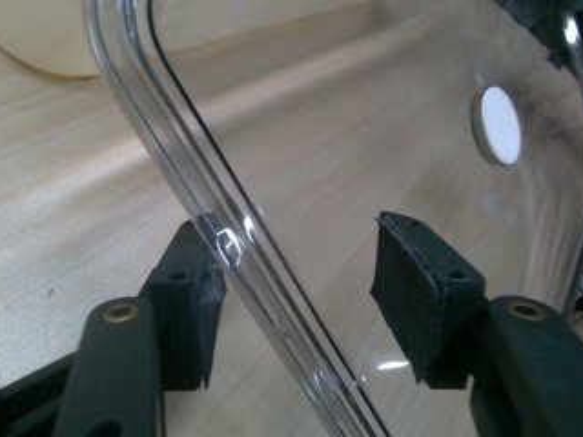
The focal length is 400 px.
> Estimate, in the real 3D scene, the distance from pixel [181, 330] to pixel [434, 254].
0.052 m
> What's the camera's distance to pixel [310, 168]?
0.179 m
> What's the camera depth reading for pixel [46, 142]?
0.121 m
> Length of the straight line joining pixel [297, 59] and pixel [46, 142]?
0.139 m
> How far into the scene is pixel [434, 254], counting from the camera?
0.082 m
> depth of pixel [188, 46]
0.170 m
> Find which of pixel [297, 59] and pixel [181, 330] lies farther from the camera.
pixel [297, 59]
> How far does the camera sit from pixel [458, 173]?
0.244 m
